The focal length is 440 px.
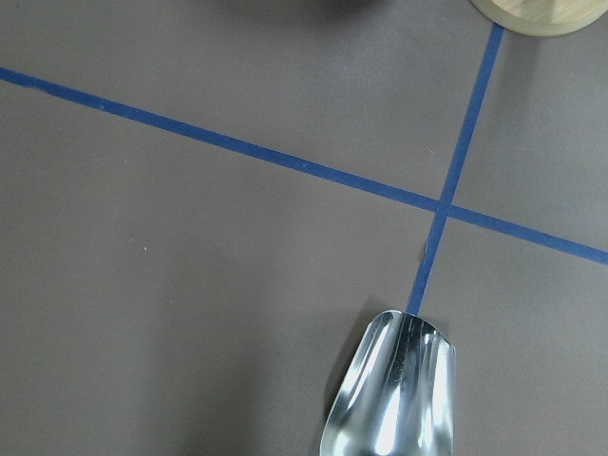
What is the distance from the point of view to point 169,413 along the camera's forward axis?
347mm

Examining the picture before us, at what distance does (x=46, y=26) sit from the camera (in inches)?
13.88

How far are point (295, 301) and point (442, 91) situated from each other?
0.680ft

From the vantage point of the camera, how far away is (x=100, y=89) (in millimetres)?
352

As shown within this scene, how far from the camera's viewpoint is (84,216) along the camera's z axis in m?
0.349

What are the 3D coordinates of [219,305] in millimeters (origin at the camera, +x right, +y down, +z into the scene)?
(-68, 63, 350)

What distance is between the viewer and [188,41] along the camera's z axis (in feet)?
1.162

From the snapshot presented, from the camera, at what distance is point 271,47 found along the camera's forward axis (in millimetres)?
355

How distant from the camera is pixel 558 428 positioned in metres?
0.352

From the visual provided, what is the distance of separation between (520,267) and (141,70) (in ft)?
1.129

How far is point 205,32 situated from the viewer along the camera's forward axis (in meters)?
0.355

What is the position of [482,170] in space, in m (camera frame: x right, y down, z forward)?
(0.143, -0.045, 0.356)

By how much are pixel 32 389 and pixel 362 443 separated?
0.260 metres

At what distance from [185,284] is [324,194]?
0.132m

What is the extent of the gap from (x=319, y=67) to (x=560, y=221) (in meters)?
0.232

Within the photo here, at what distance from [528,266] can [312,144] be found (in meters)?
0.201

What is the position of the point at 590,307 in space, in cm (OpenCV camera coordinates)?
(23.1, 6.5, 35.5)

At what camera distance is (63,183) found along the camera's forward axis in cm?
35.0
